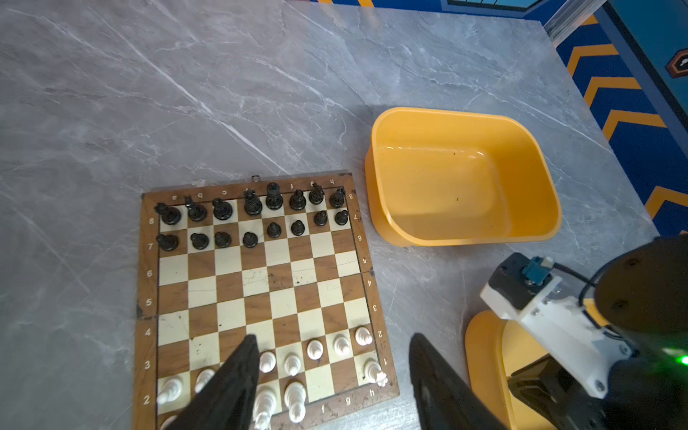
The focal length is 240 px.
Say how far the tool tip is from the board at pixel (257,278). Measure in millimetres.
182
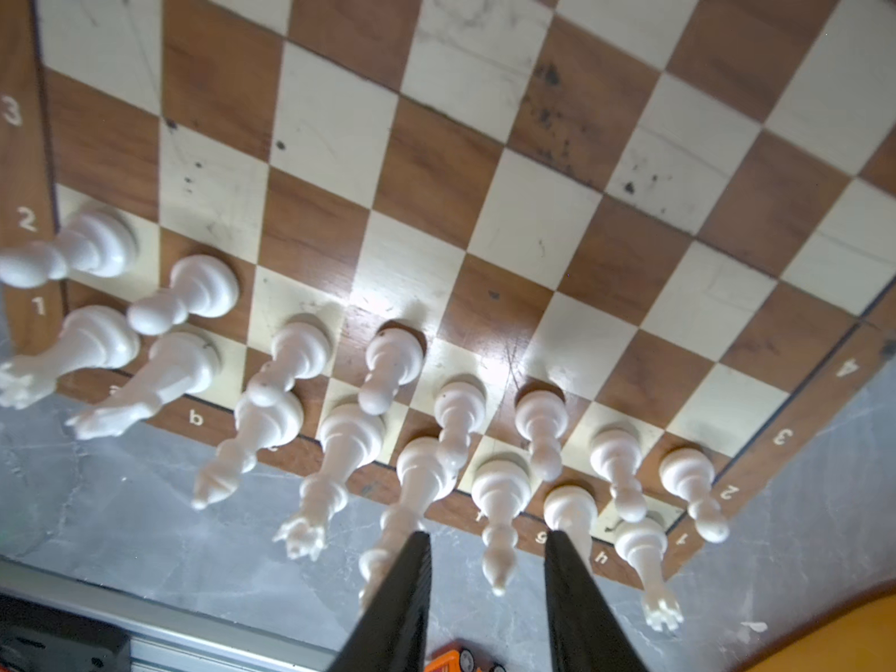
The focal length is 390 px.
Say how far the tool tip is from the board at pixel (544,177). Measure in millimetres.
86
